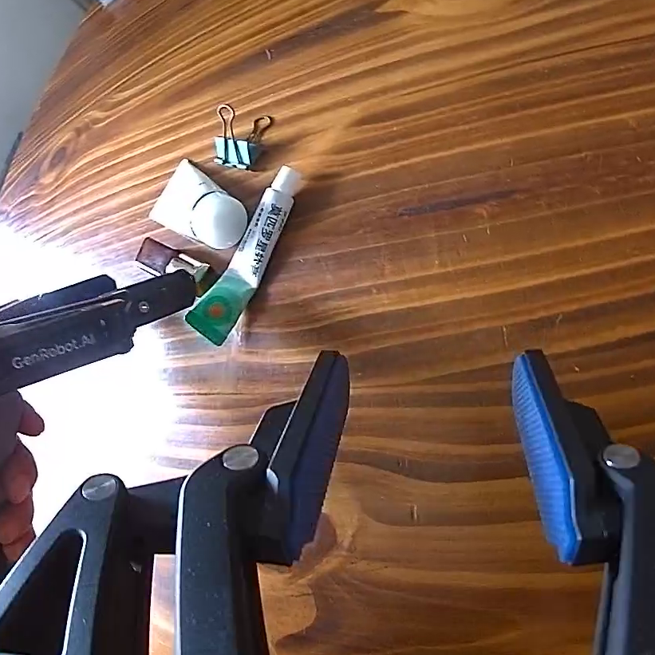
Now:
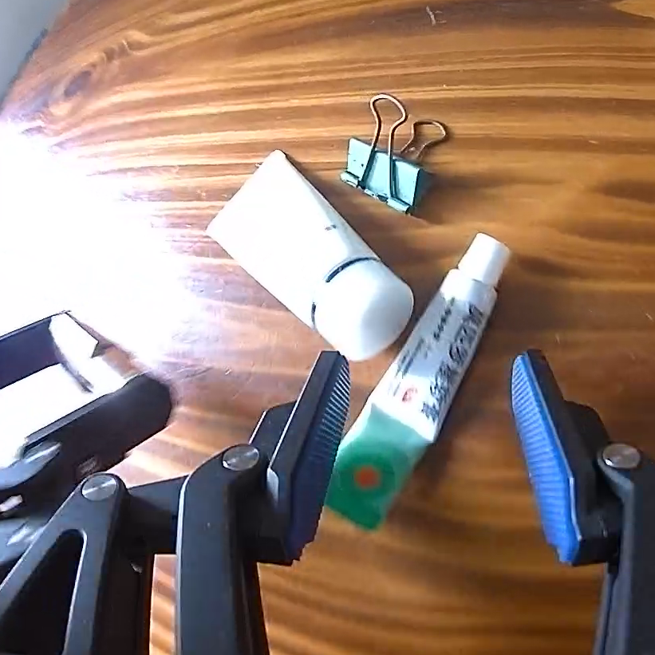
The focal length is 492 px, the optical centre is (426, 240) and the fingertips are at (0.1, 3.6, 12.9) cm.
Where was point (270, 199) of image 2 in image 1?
[181, 186]
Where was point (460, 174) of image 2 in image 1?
[277, 140]
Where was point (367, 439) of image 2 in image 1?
[217, 290]
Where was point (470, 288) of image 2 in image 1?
[272, 195]
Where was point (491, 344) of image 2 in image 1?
[289, 226]
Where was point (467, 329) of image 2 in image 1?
[270, 218]
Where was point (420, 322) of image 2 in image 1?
[250, 223]
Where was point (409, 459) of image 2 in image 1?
[241, 298]
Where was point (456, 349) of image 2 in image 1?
[265, 231]
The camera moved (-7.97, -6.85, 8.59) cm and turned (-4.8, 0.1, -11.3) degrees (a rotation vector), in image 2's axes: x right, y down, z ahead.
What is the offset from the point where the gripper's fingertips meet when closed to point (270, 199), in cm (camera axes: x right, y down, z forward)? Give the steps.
Same point in image 1: (181, 186)
Lens distortion: too large to triangulate
Depth by eye: about 17.1 cm
Right of the camera: about -5.6 cm
Down from the camera: about -1.5 cm
From the fingertips = (right, down, depth) - fingertips = (-5.6, -1.5, 17.1) - (0.1, 3.6, 12.9) = (-5.7, -5.1, 4.2) cm
If I closed now, would that point be between the fingertips? no
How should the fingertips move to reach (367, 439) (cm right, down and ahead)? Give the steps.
Same point in image 1: (217, 290)
Lens distortion: large, but it has little effect on this depth
Without the rotation = (217, 290) rotated by (4.8, -0.1, 11.3) degrees = (215, 207)
Shift in y = 207 - 439 = -232 px
Pixels from centre = 207 - 240 = -33 px
Depth = (focal length * move down - pixels from centre * move ahead) / shift = (492 * (-6.85) - (-33) * 8.59) / (-232) = (-3370.2 - (-283.47)) / (-232) = -3086.73 / (-232) = 13.3 cm
Right of the camera: about -1.7 cm
Down from the camera: about 5.7 cm
From the fingertips = (right, down, depth) - fingertips = (-1.7, 5.7, 13.3) - (0.1, 3.6, 12.9) = (-1.8, 2.1, 0.4) cm
If I closed now, would that point be between the fingertips? no
